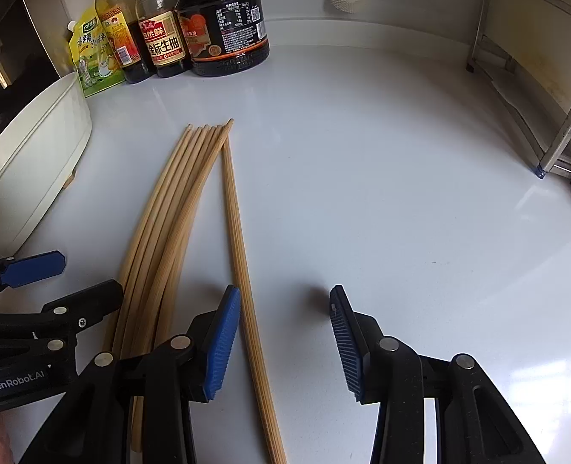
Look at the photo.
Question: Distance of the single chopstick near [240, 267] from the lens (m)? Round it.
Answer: 0.14m.

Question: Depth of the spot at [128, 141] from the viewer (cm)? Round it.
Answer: 22cm.

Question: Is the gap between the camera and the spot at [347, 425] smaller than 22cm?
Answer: Yes.

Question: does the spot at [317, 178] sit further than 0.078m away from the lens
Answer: Yes.

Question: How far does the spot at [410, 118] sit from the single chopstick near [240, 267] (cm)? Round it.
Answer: 19cm.

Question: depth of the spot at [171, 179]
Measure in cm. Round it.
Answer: 18cm.

